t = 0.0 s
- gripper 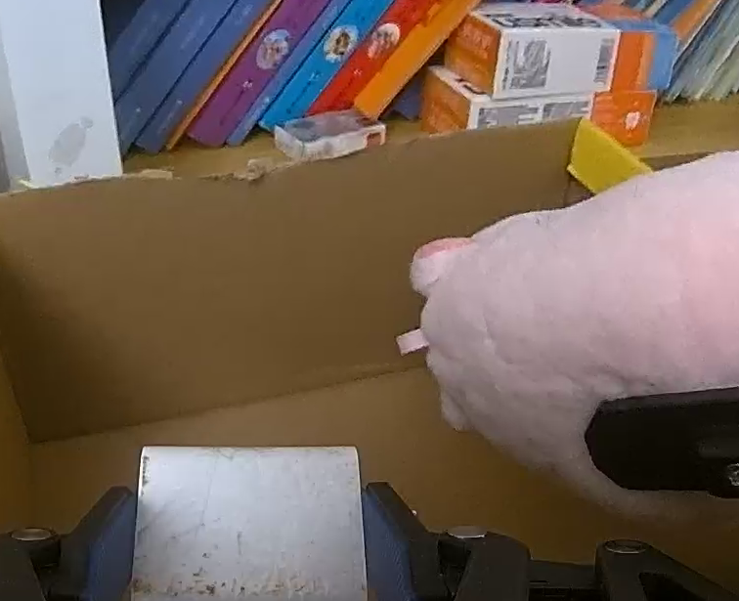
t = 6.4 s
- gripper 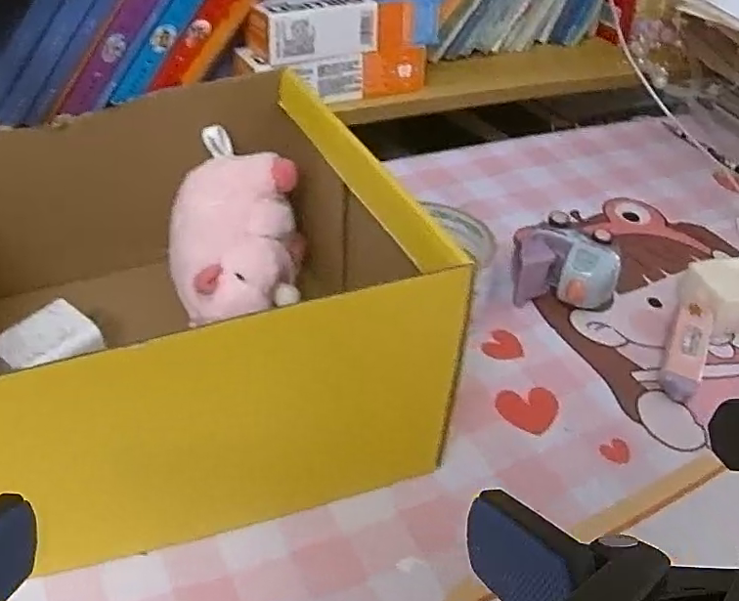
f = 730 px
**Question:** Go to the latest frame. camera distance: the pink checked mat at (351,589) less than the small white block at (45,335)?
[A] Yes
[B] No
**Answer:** [A]

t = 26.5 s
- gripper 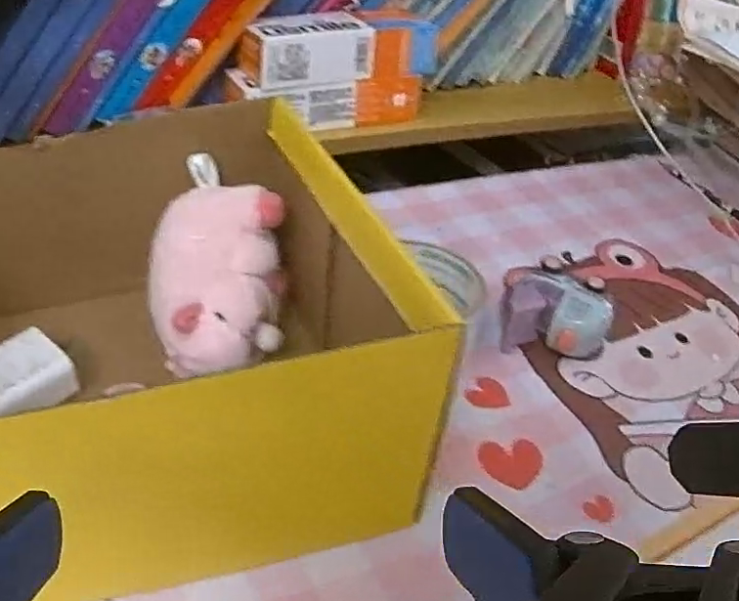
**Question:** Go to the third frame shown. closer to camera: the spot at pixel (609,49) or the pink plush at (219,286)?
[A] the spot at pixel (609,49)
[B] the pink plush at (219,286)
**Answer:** [B]

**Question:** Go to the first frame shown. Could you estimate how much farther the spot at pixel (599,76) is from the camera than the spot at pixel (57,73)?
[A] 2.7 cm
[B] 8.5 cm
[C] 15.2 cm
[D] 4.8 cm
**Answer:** [C]

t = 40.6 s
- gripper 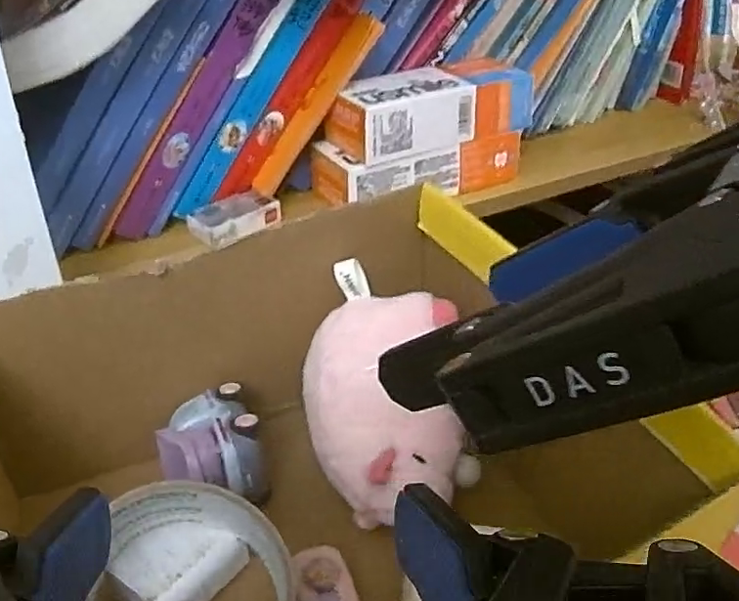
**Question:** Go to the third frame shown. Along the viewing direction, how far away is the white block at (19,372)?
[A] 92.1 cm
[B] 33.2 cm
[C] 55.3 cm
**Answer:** [B]

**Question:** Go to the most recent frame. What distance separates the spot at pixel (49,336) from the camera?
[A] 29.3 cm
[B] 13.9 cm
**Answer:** [A]

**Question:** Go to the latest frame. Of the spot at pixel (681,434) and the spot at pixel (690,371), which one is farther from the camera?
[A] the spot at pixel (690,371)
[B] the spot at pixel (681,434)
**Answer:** [B]

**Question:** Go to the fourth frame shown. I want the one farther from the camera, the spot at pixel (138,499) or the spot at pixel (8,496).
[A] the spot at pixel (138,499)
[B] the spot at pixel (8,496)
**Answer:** [B]

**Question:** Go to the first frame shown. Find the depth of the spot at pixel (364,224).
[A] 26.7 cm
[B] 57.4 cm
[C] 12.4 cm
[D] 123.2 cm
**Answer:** [A]

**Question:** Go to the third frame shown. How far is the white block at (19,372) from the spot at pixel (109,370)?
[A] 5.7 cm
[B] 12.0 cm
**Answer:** [A]

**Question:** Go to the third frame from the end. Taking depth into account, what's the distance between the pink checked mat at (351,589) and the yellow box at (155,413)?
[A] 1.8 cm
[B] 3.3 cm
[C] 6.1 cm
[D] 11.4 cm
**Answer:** [D]

